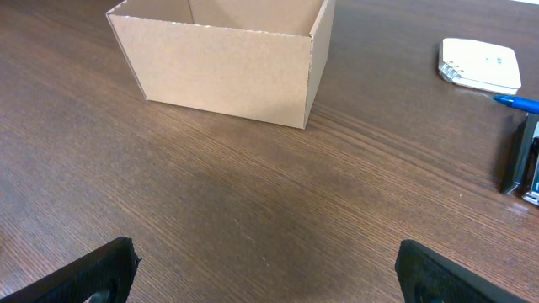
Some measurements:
<question>Compute the distance along the gripper's forward axis from the finger tips to the box at 227,55. (Unit: m) Format: JSON</question>
<answer>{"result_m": 0.176}</answer>
<question>how much do we shift the wrist sideways to center the fingers on the box at 227,55
(Unit: m) Format: JSON Count right as positive.</question>
<answer>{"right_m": -0.035}</answer>
<question>In the gripper's frame, what's the up/down move from the current aim to the box at 227,55, in m? Format: JSON Count down as positive.</question>
<answer>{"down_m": -0.048}</answer>
